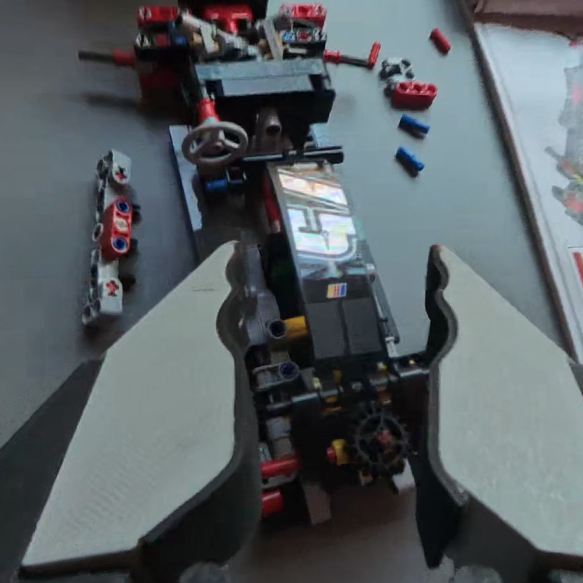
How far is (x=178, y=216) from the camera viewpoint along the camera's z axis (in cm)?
23.1

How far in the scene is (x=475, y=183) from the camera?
262 mm

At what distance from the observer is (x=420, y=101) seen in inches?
10.74

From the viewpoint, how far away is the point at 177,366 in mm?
93

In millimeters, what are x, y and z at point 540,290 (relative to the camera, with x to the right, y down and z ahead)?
(124, 0, 244)

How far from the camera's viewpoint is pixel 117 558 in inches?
2.51

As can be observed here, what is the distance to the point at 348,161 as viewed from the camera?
0.255m

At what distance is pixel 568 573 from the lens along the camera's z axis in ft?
0.190

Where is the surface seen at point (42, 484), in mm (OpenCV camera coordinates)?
(-33, 26, 73)

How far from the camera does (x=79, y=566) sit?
0.064 m

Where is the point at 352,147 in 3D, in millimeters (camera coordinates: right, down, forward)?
(33, -72, 259)

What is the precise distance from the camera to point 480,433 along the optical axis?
76 millimetres
